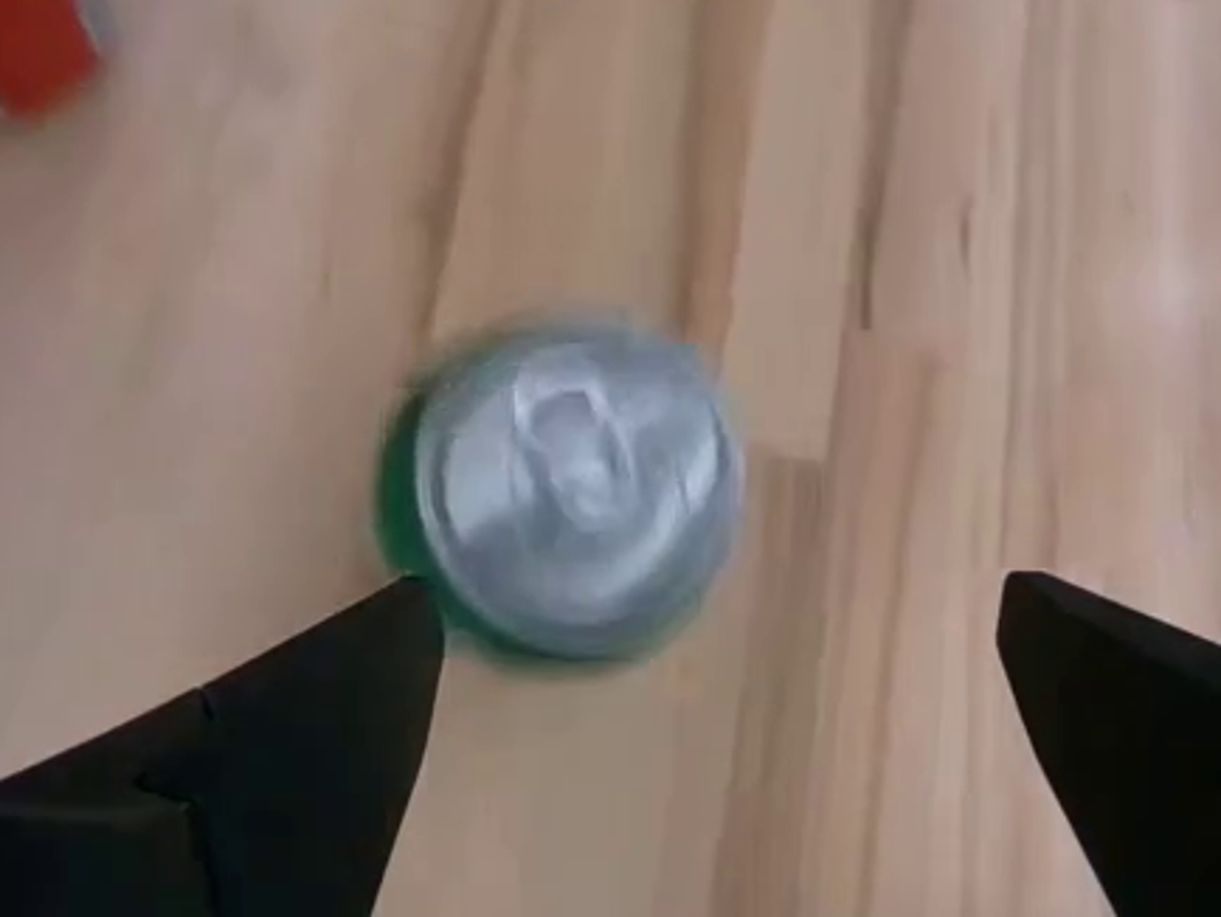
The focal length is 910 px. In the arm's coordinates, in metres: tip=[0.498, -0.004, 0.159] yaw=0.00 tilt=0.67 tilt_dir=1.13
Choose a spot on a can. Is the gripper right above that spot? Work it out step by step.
Can: at (561, 462)
Where the gripper would land: (629, 624)
Error right in the image: about -0.013 m
Error up in the image: about 0.025 m
Image right, in the arm's axes = (cos(yaw), sin(yaw)) = (cos(0.00), sin(0.00)) = (1.000, 0.000)
Image up, in the arm's axes = (-sin(yaw), cos(yaw)) = (0.000, 1.000)
Move = error right * image right + error up * image up = -0.013 * (1.000, 0.000) + 0.025 * (0.000, 1.000) = (-0.013, 0.025) m
New position = tip + move = (0.498, -0.004) + (-0.013, 0.025) = (0.485, 0.021) m
Distance to move = sqrt((-0.013)^2 + 0.025^2) = 0.028 m
Lined up (within 0.02 m)? 0.028 >= 0.02, so no
